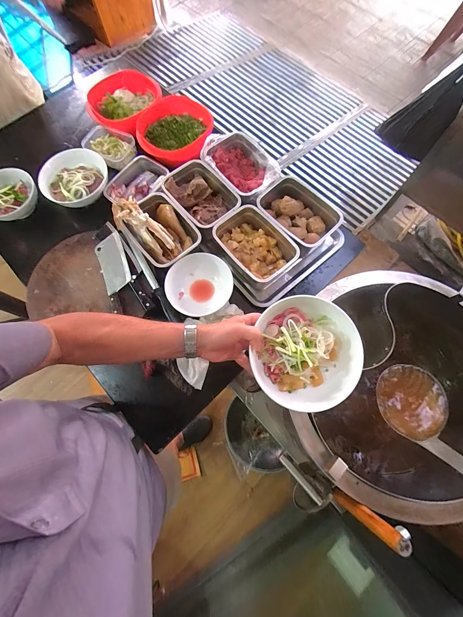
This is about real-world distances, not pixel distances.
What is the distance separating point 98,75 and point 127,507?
1197 mm

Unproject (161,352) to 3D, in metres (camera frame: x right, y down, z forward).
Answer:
(-0.116, 0.074, 0.437)

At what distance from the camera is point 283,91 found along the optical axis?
6.351 ft

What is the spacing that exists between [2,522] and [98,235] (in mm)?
708

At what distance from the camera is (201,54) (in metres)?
1.846

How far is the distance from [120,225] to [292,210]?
472 mm

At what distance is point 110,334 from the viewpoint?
1.326 ft

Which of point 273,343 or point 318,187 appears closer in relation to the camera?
point 273,343

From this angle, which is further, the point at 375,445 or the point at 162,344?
the point at 375,445

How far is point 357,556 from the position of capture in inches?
40.62

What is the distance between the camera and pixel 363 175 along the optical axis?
1830mm

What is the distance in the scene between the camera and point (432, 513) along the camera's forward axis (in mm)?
482

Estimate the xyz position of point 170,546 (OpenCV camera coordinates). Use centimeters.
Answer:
(-26.5, 103.3, 114.4)

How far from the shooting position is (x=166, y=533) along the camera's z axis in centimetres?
116.3

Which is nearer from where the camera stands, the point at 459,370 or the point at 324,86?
the point at 459,370

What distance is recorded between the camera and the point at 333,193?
164.3 cm

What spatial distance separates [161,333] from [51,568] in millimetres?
283

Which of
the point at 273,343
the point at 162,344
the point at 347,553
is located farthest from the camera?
the point at 347,553

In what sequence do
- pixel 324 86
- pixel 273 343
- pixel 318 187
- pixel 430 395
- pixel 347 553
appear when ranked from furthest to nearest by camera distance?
pixel 324 86
pixel 318 187
pixel 347 553
pixel 430 395
pixel 273 343

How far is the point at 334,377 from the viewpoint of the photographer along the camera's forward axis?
0.482 meters

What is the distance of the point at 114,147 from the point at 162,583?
164.6 cm

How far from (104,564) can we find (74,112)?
46.28 inches

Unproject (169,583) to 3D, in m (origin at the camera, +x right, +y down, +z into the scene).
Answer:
(-0.255, 1.122, 1.077)
